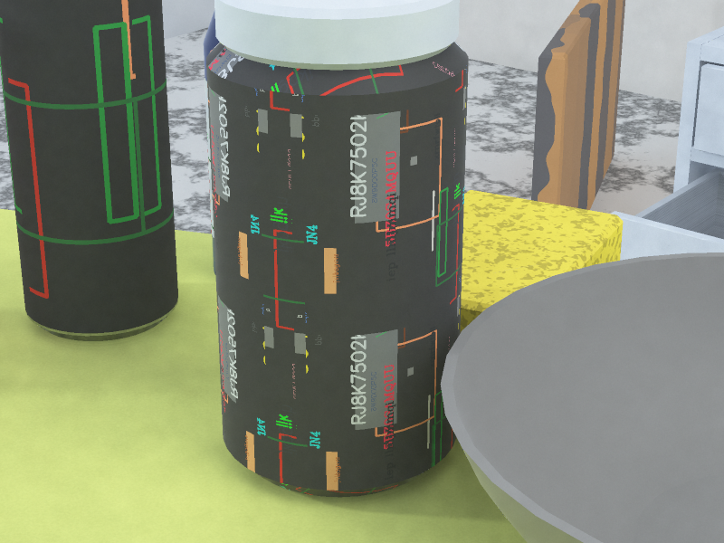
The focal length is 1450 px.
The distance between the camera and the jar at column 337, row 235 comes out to 0.364 m.
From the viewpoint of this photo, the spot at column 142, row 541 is 0.383 m away.
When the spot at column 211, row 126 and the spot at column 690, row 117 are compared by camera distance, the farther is the spot at column 690, row 117.
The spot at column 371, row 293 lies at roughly 0.372 m from the camera.
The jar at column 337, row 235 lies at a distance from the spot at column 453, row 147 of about 0.039 m.
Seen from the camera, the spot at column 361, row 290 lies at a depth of 0.371 m.
